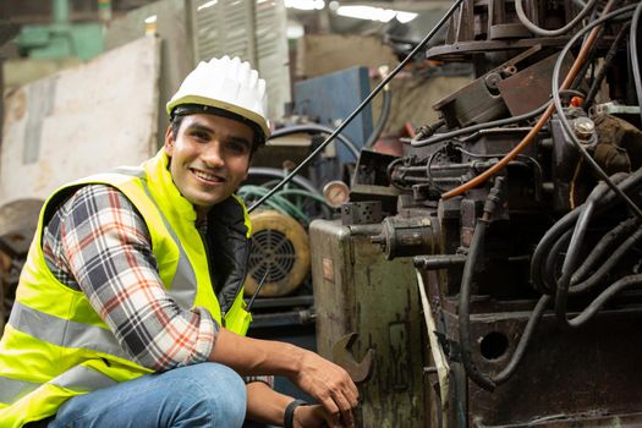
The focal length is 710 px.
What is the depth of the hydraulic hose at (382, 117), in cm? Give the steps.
Endpoints: (389, 89), (370, 148)
True size ≈ 29.0 cm
Size in the image = √((389 - 370)² + (148 - 89)²) = 62 px
Depth = focal length · true size / size in the image = 710 · 29.0 / 62 = 332.1 cm
